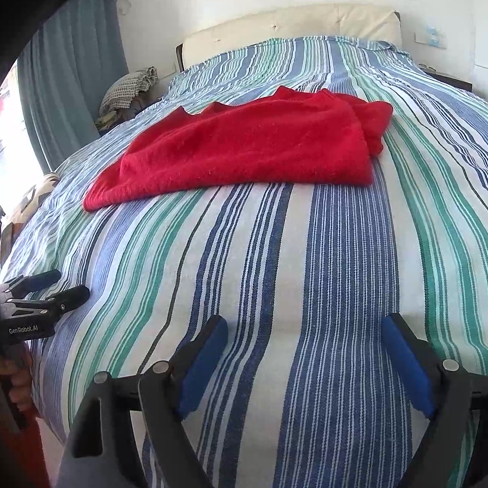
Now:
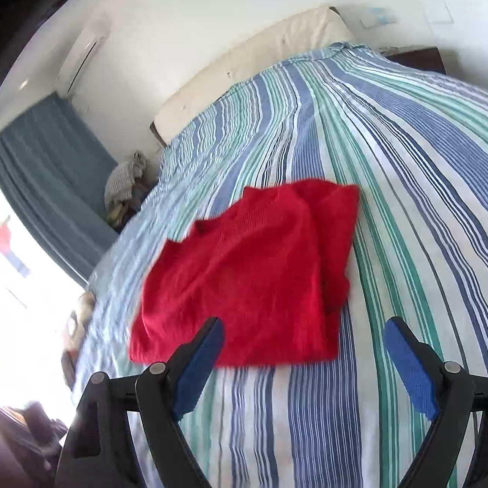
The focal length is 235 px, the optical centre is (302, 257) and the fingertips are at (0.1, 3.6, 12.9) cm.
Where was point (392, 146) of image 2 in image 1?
[423, 102]
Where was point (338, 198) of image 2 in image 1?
[375, 105]
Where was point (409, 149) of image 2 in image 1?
[437, 107]
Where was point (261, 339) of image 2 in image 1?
[284, 159]
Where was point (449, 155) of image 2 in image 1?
[468, 120]
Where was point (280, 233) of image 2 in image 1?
[315, 109]
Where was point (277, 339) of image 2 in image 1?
[303, 158]
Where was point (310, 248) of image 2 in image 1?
[349, 119]
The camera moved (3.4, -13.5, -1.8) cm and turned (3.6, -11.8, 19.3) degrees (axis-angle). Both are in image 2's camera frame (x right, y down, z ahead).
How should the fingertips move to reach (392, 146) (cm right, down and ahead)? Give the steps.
In image 1: (423, 102)
Lens distortion: too large to triangulate
Depth by eye ≈ 27.2 cm
Right of the camera ≈ 12.2 cm
Down from the camera ≈ -14.8 cm
Offset = (right, down, depth) - fingertips = (12.2, -14.8, 27.2) - (0.1, 3.6, 12.9) = (12.1, -18.4, 14.3) cm
Is that point where the fingertips would close? no
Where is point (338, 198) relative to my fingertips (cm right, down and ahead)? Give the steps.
In image 1: (375, 105)
Lens distortion: too large to triangulate
Depth by eye ≈ 24.8 cm
Right of the camera ≈ 3.9 cm
Down from the camera ≈ -6.4 cm
Offset = (right, down, depth) - fingertips = (3.9, -6.4, 24.8) - (0.1, 3.6, 12.9) = (3.8, -10.0, 11.9) cm
Is that point where the fingertips would close? no
